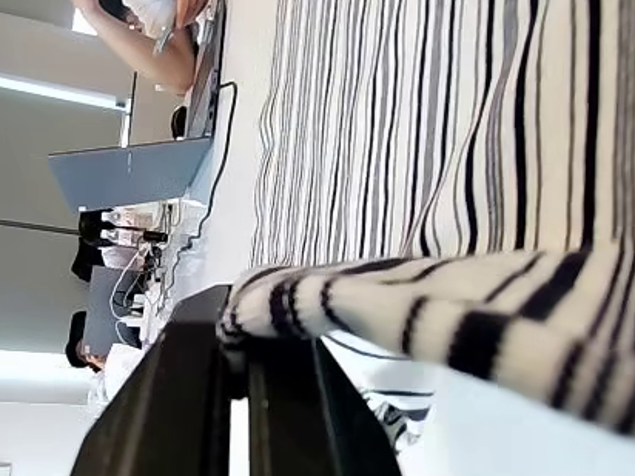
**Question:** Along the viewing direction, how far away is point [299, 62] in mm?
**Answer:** ~369 mm

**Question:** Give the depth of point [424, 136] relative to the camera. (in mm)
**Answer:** ~203 mm

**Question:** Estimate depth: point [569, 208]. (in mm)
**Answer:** ~134 mm

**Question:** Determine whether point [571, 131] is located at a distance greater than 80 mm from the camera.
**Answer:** yes

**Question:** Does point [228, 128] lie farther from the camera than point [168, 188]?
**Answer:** no

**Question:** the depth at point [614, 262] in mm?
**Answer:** ~118 mm

